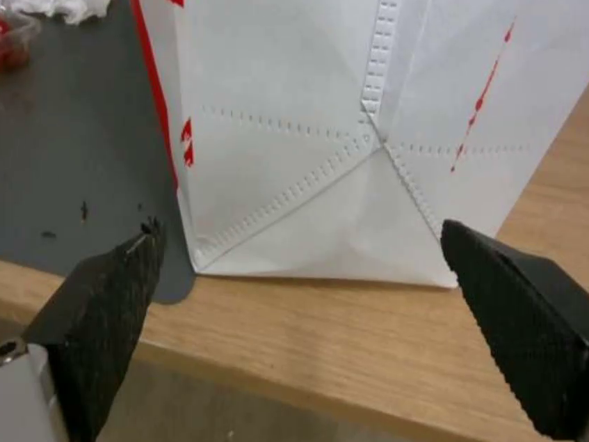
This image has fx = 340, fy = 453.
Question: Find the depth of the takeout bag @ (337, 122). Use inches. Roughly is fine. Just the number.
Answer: 7

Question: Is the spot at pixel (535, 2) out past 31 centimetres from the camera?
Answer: Nope.

